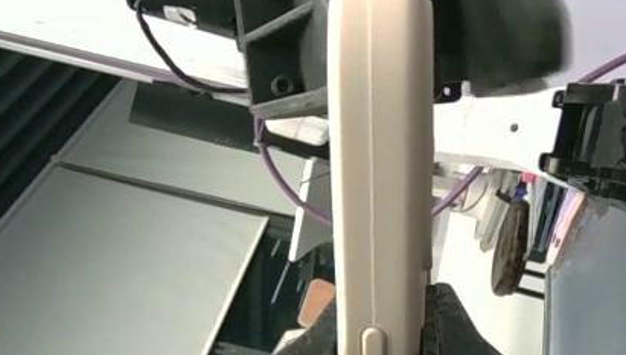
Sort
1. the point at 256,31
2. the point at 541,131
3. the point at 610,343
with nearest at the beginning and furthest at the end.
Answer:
the point at 256,31
the point at 541,131
the point at 610,343

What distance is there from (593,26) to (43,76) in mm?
3120

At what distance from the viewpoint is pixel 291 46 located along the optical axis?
20.1 centimetres

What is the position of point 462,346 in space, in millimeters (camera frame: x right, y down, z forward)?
(23, 26, 98)

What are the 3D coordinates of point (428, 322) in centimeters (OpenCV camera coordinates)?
(2.0, 2.5, 11.2)

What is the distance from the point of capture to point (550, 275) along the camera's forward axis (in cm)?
99.8

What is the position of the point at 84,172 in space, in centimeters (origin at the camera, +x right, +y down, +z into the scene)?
(-110.5, -1.6, 351.3)

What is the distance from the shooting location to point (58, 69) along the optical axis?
3.497 meters

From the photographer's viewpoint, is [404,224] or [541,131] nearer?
[404,224]

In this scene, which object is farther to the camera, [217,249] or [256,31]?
[217,249]

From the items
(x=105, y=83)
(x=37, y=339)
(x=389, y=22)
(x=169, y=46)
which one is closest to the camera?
(x=389, y=22)

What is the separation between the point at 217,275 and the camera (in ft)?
10.344

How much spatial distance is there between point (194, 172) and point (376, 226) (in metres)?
3.467

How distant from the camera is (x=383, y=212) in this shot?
0.309 ft

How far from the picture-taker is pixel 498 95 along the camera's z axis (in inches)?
7.21

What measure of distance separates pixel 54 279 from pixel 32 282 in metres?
0.083

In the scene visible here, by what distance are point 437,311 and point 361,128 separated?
4.1 cm

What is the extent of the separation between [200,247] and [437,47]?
3.097 metres

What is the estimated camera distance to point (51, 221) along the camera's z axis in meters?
3.313

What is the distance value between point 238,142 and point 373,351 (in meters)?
0.922

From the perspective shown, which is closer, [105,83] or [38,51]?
[38,51]

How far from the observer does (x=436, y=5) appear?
0.701 feet

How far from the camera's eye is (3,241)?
127.30 inches
